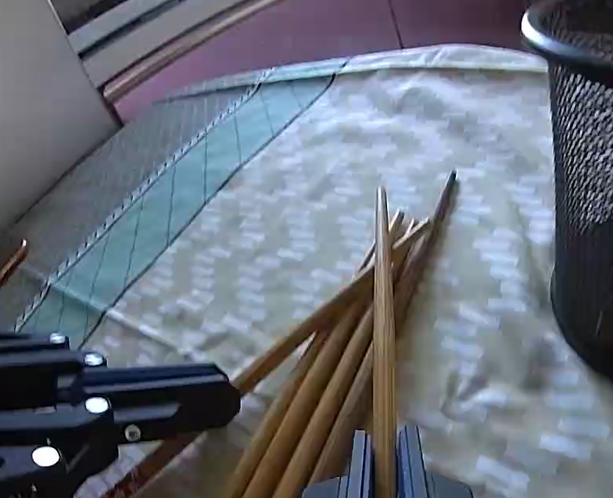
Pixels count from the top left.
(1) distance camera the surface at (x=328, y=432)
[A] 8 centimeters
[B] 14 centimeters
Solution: [B]
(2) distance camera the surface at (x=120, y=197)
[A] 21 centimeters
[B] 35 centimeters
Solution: [B]
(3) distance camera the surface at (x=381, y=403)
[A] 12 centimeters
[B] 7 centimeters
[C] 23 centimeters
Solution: [A]
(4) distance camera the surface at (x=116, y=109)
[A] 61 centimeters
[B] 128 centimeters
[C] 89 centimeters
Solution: [A]
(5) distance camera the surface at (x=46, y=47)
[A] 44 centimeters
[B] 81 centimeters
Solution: [A]
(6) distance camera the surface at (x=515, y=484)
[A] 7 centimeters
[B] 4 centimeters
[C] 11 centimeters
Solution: [C]
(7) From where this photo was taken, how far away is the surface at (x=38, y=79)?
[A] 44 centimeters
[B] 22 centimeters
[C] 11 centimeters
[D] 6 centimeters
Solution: [A]
